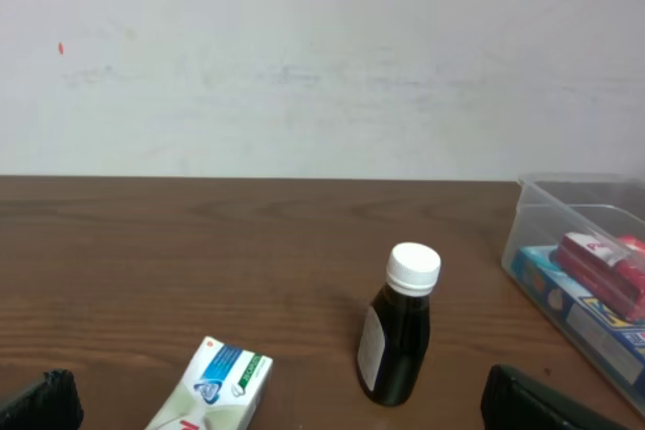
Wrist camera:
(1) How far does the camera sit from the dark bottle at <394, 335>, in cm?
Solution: 26.6 cm
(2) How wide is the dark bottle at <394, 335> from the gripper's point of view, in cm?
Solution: 3.9 cm
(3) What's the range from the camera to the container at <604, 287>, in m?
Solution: 0.331 m
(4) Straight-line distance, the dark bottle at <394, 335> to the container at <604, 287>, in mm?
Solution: 197 mm
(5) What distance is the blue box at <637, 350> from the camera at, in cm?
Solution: 29.2 cm
